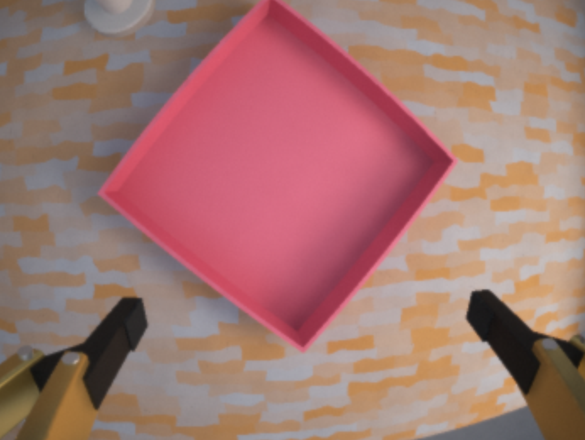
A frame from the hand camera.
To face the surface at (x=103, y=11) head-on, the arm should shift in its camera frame up.
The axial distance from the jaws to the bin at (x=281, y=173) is 33cm.
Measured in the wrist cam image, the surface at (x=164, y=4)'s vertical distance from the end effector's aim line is 19cm up.
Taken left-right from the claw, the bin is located 1cm left.
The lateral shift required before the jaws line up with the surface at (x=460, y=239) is 23cm right.
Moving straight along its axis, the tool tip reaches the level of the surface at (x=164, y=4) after 36cm.
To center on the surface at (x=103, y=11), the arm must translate left.
